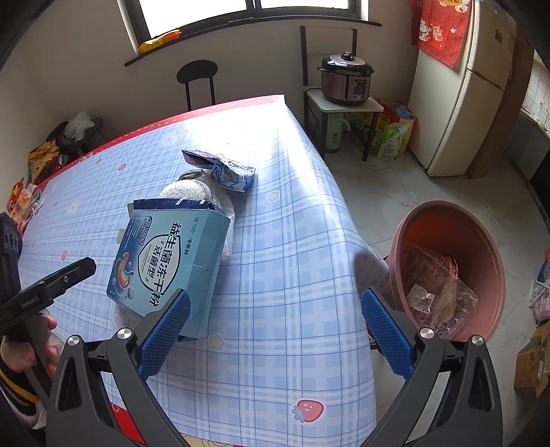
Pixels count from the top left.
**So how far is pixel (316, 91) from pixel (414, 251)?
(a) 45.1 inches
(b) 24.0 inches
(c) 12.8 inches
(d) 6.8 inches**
a

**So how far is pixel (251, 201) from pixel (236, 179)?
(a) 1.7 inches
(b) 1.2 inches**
a

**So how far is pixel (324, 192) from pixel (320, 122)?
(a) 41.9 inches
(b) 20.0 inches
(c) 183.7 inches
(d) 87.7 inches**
a

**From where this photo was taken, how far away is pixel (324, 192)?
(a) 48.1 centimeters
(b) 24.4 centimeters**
b

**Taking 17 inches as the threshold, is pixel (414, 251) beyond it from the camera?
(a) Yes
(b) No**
b

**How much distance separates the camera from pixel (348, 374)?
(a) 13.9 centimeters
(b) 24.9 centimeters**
a

